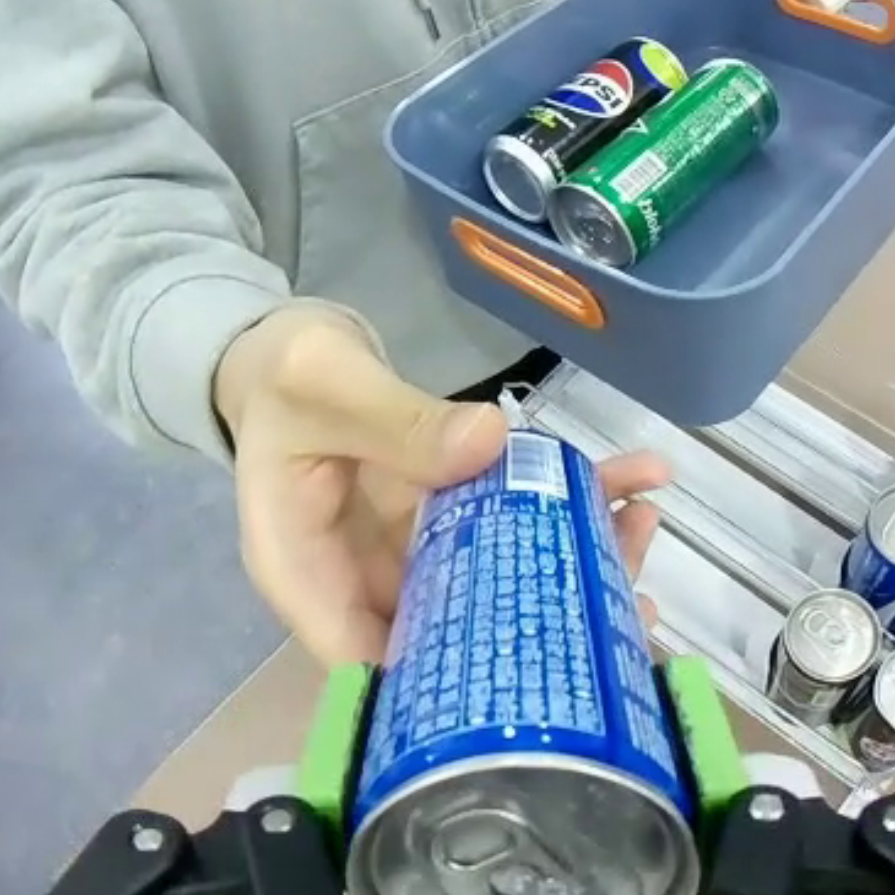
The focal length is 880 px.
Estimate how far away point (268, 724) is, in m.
0.577
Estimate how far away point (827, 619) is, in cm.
44.0
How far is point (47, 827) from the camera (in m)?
1.401
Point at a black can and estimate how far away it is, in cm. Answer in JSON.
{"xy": [587, 114], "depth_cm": 41.0}
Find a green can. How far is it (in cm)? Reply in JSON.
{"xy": [614, 207], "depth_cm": 37.4}
